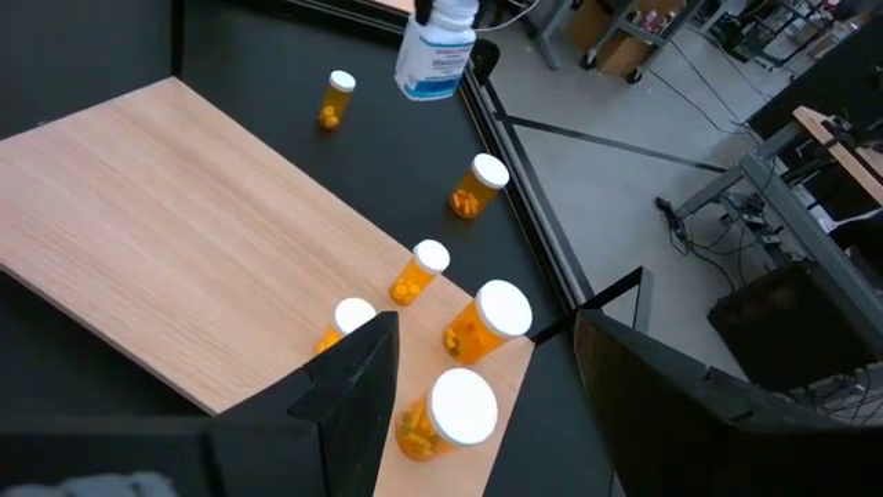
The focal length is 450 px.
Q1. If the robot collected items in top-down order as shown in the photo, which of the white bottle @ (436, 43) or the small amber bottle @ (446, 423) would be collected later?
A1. the small amber bottle

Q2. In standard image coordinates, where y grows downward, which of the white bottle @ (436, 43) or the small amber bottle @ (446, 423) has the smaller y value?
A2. the white bottle

